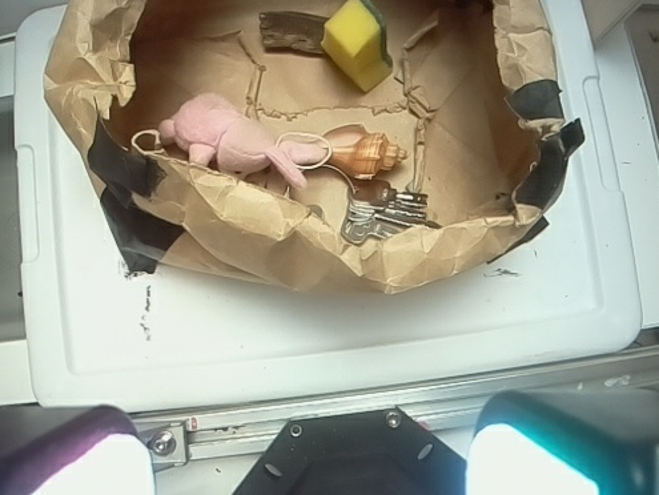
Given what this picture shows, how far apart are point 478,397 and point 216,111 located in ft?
0.809

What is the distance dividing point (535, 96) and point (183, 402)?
0.264 metres

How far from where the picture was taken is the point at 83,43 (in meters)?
0.204

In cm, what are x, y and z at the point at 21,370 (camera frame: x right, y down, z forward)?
(-21.9, 8.7, 28.5)

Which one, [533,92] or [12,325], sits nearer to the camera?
[533,92]

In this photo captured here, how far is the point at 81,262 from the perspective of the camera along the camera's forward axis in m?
0.285

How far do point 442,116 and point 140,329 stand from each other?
250 millimetres

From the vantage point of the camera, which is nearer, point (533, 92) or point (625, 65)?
point (533, 92)

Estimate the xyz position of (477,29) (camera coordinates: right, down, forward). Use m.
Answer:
(0.100, -0.147, 0.305)

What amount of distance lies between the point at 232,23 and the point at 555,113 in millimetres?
222

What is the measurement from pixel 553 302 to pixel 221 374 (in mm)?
225

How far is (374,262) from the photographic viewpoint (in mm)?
198

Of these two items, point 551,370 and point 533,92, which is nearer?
point 533,92

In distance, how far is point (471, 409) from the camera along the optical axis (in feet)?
0.935

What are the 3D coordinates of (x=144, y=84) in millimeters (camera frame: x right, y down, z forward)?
(-129, -115, 303)

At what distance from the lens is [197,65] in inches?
12.05

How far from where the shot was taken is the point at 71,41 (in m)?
0.204

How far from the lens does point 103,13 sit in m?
0.206

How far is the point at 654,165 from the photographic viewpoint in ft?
1.036

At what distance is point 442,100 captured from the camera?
310mm

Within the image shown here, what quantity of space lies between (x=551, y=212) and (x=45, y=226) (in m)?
0.349
